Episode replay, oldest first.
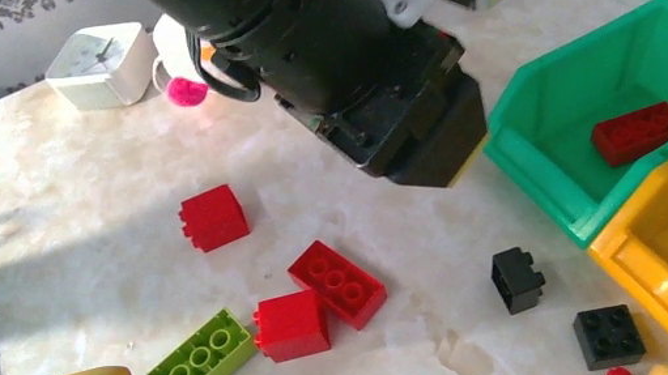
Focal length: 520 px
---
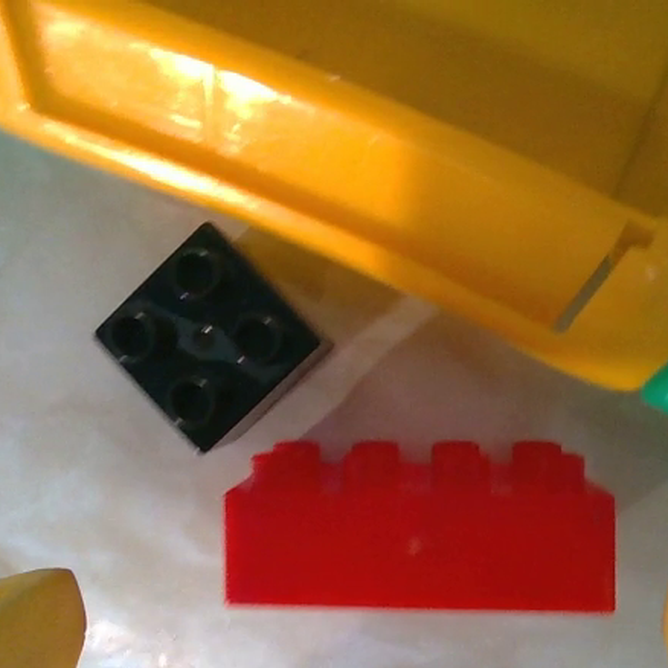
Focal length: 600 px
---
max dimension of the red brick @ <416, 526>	2.5 in
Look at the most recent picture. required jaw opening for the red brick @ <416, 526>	1.0 in
